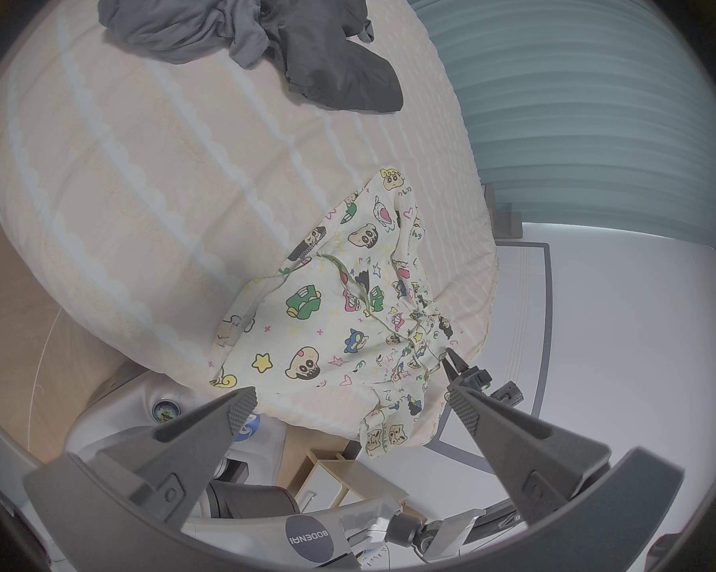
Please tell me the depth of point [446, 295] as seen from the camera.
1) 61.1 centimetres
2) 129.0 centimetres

1) 61.1 centimetres

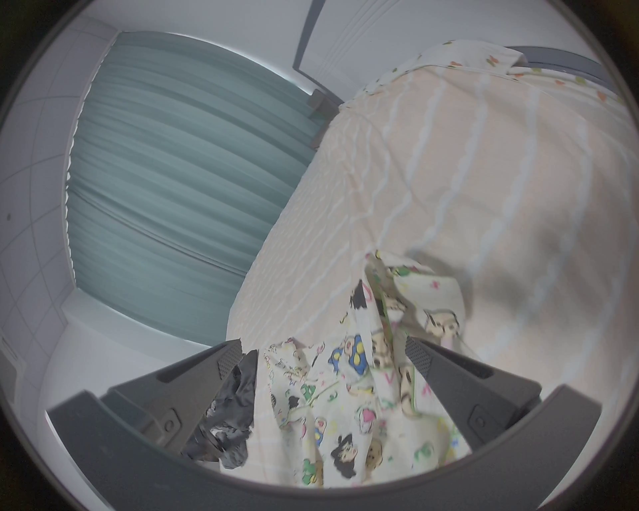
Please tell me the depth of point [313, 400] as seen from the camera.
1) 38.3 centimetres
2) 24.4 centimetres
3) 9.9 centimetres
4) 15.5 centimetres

2) 24.4 centimetres

